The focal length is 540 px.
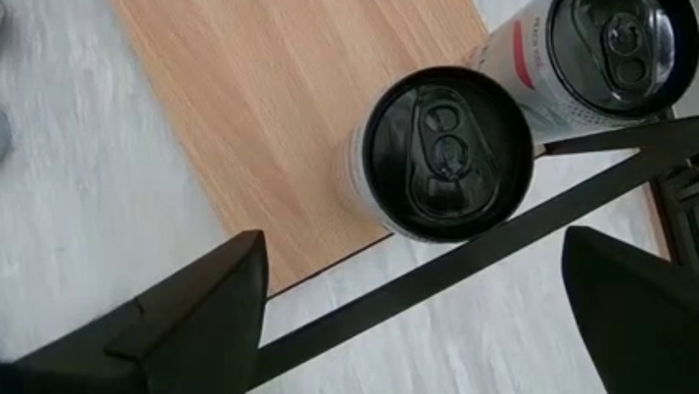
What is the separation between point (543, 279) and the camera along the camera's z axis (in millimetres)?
373

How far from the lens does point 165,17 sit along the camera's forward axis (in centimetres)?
30.5

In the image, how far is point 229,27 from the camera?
1.012 feet

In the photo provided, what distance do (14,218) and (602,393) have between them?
1.342 feet

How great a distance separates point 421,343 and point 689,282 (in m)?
0.298

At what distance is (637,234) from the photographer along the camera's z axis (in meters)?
0.378

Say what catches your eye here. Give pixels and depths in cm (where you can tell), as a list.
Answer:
- black wire bar (531, 211)
- black-topped can (444, 157): 16.3 cm

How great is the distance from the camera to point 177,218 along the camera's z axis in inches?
13.72

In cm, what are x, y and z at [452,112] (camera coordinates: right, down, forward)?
(3.2, -2.6, 16.3)

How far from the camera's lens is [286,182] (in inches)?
12.25

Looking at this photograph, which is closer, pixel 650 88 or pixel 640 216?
pixel 650 88

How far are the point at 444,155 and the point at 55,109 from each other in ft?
0.933

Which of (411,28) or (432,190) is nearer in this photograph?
(432,190)

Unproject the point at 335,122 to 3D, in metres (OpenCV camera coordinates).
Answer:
(-0.008, -0.044, 0.315)

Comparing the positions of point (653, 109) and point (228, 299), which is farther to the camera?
point (653, 109)

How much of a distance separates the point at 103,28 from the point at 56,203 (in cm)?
11.6

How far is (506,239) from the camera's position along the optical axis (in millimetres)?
182

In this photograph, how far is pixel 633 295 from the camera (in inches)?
3.23
